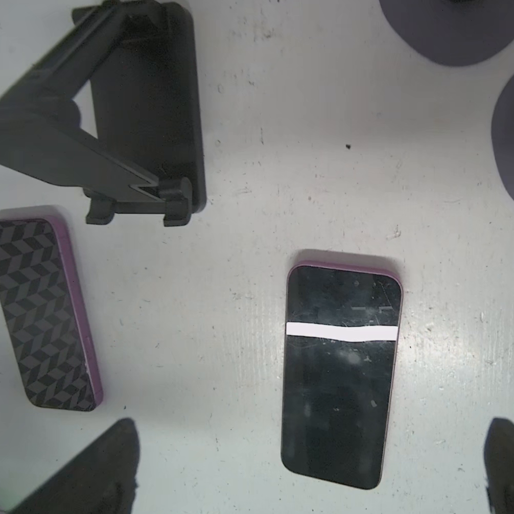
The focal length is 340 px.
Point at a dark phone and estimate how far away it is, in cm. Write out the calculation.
Location: (343, 304)
Edges: (323, 480), (347, 269)
Size in the image = √((347 − 323)² + (480 − 269)²) = 212 px
True size ≈ 14.6 cm
Distance from the camera = focal length × true size ÷ size in the image = 340 × 14.6 ÷ 212 = 23.4 cm
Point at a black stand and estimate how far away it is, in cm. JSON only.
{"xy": [129, 48], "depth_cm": 21.0}
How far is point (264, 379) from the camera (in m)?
0.242
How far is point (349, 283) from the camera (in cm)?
21.3
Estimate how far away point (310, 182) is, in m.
0.209
